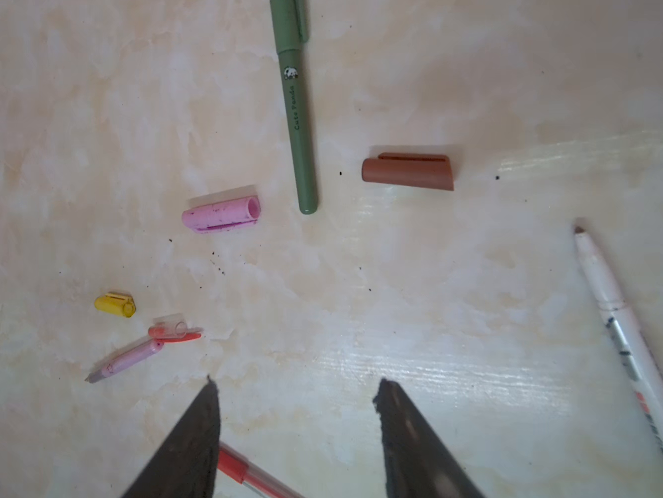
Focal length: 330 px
### If someone crossed the lilac cap at (222, 214) over to the gripper's opposite side, would it move right or left as seen by the camera?
right

### Of the brown cap at (409, 172) or the lilac cap at (222, 214), which one would someone be wrong to call the one on the right in this photo?
the lilac cap

